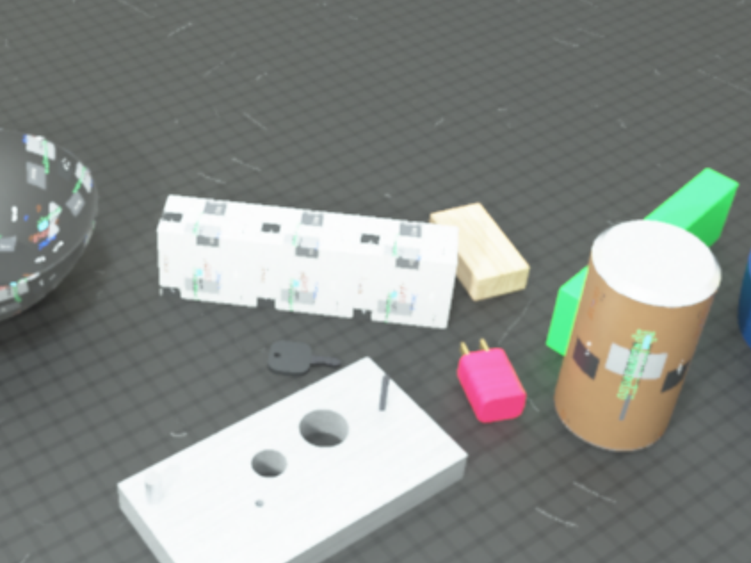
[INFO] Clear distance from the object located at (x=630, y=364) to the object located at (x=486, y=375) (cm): 2.0
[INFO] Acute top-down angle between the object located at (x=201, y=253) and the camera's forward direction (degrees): 90
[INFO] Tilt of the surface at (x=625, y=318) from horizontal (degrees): 90
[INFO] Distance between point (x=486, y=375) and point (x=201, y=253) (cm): 18.8
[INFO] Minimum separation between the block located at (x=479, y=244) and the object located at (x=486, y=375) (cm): 4.8
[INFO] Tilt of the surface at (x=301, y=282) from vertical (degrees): 0
